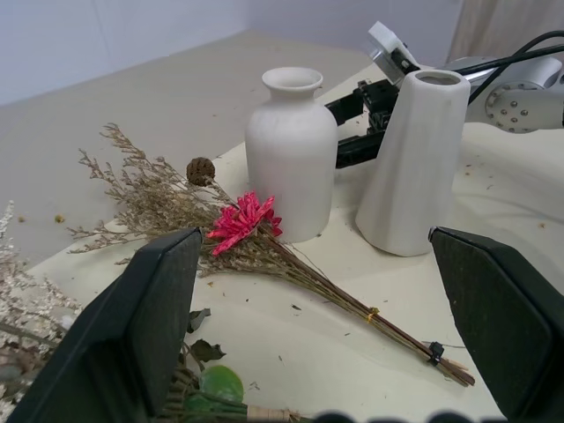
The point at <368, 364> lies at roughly 229 mm from the camera.
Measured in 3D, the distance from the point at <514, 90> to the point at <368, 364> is 259 mm.
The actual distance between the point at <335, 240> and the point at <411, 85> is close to 143 mm.
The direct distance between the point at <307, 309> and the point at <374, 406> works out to 78 mm.
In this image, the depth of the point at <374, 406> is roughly 209 mm.
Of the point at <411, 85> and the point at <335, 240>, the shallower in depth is the point at <411, 85>.
